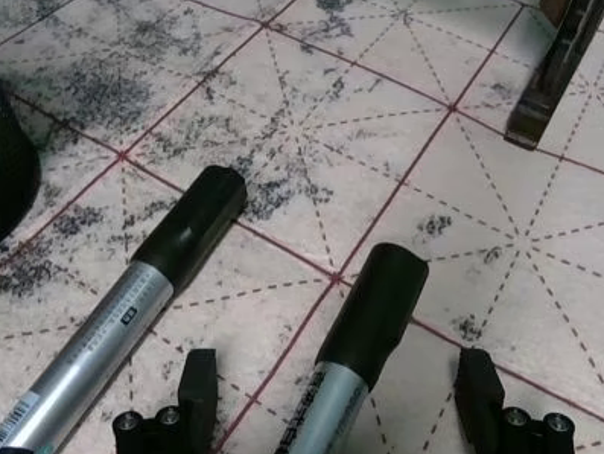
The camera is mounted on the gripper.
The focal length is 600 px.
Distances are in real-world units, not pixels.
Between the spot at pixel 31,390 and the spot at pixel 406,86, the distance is 18.9cm.
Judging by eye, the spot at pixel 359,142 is 24.6cm from the camera.
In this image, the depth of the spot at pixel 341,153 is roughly 24.3cm.
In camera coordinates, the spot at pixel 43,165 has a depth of 23.7cm.
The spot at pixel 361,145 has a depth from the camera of 24.5cm.
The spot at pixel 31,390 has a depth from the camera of 17.2cm.
